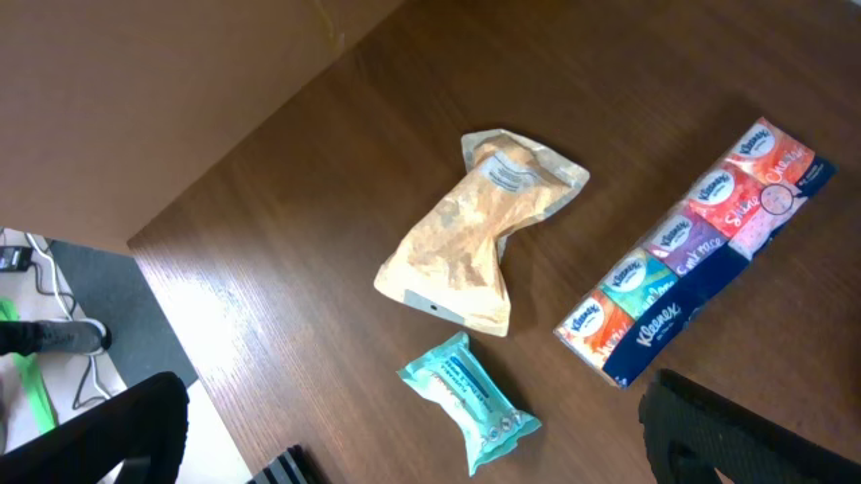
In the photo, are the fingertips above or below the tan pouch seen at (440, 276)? The fingertips appear below the tan pouch seen at (440, 276) in the photo.
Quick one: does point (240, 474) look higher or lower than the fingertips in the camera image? In the camera image, point (240, 474) appears lower than the fingertips.
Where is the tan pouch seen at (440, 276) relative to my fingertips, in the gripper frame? Measured from the fingertips in the end effector's frame, the tan pouch seen at (440, 276) lies 0.9 cm to the right, 15.5 cm down and 31.6 cm forward.
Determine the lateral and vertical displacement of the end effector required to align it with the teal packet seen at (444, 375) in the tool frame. To center the teal packet seen at (444, 375) on the tool axis, the gripper moves 1.2 cm to the right and 21.9 cm down.
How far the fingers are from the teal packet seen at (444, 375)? Around 32.6 cm to the teal packet seen at (444, 375).
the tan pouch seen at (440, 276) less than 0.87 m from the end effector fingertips Yes
